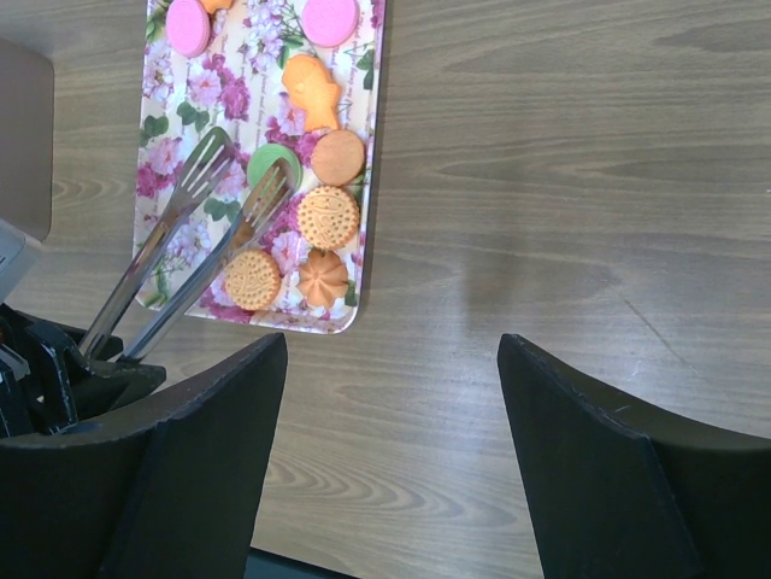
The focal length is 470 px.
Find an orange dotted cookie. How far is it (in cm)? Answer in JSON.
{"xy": [253, 276], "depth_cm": 36.9}
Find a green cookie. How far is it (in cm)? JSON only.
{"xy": [271, 151], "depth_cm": 36.8}
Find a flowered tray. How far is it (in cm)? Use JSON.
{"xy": [231, 89], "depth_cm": 38.2}
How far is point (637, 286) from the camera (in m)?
0.298
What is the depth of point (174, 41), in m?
0.388
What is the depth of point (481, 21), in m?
0.322
